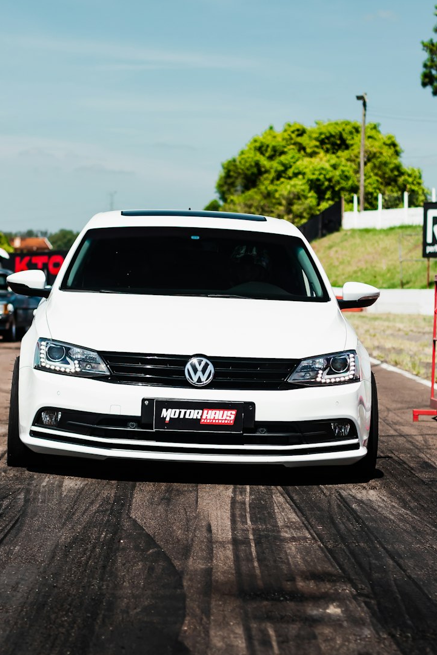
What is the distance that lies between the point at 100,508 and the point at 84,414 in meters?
0.56

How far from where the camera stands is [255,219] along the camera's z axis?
8.13 m

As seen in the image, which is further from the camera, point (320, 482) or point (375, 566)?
point (320, 482)

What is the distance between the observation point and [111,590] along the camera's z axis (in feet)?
13.8

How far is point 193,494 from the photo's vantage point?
621 cm

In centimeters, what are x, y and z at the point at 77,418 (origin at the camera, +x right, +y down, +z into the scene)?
(-78, 51, 602)

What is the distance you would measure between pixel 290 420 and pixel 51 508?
4.49 ft

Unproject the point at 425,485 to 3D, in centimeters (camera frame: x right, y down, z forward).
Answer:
(127, 97, 671)

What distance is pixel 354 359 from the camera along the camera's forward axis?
6269 millimetres

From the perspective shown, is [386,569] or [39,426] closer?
[386,569]

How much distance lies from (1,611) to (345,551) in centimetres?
169

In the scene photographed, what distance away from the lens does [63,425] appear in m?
6.08

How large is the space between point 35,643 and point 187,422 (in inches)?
95.6

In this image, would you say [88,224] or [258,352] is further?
[88,224]

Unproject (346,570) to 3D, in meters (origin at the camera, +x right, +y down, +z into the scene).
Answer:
(0.54, 1.02, 4.58)

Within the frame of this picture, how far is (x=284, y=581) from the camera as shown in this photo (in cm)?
438

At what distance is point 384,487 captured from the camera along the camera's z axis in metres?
6.58

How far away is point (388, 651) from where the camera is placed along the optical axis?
3.56 meters

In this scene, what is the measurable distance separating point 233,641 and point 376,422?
324 centimetres

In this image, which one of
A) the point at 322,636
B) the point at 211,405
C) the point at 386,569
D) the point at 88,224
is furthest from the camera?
the point at 88,224

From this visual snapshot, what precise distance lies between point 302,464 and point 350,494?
1.38ft

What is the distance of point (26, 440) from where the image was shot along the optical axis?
6229 mm

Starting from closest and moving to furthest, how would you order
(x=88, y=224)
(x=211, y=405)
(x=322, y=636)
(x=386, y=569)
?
(x=322, y=636)
(x=386, y=569)
(x=211, y=405)
(x=88, y=224)
